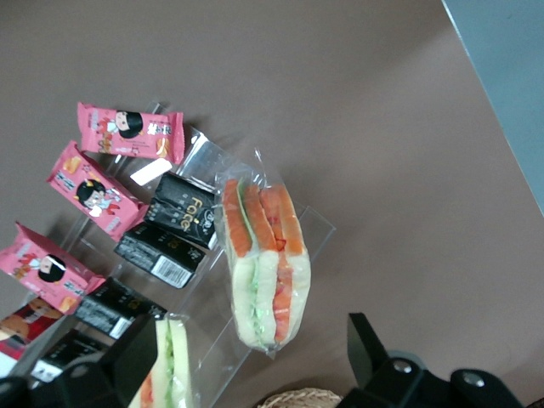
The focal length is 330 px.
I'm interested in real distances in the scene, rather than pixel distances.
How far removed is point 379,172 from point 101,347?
39.2 cm

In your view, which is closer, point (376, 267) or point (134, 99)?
point (134, 99)

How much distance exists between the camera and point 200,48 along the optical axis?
41.5 centimetres

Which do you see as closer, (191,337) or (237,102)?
(237,102)

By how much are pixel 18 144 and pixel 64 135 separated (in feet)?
0.198

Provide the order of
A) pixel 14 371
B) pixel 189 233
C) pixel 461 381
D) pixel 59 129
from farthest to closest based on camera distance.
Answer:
pixel 59 129, pixel 14 371, pixel 189 233, pixel 461 381

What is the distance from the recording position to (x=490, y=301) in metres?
0.468

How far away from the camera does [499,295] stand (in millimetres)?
467

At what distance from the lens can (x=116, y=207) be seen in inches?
14.42

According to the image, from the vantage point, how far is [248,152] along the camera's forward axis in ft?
1.412

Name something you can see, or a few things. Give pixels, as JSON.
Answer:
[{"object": "clear acrylic stand", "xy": [216, 315]}]

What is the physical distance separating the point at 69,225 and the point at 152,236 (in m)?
0.205

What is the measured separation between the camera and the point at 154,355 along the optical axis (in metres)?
0.133

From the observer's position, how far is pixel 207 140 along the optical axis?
42.5 cm

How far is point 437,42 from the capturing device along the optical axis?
0.424m

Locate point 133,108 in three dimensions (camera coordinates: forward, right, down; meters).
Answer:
(0.419, -0.184, -0.124)

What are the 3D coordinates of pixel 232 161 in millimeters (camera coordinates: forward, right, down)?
(430, -57, -57)

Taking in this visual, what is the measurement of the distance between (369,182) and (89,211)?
34.6cm
